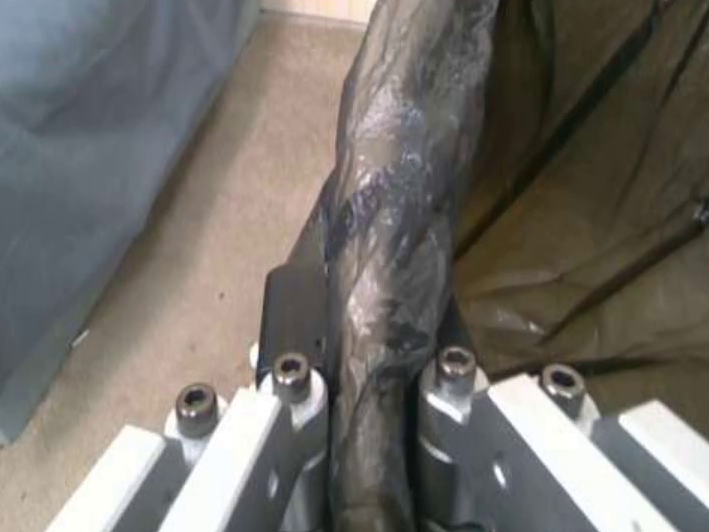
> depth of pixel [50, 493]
The camera is 483mm from pixel [50, 493].
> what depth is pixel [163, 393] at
Roughly 552mm from the viewpoint.
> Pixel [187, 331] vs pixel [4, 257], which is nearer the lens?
It looks like pixel [4, 257] is nearer.
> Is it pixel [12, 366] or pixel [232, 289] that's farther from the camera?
The farther one is pixel [232, 289].
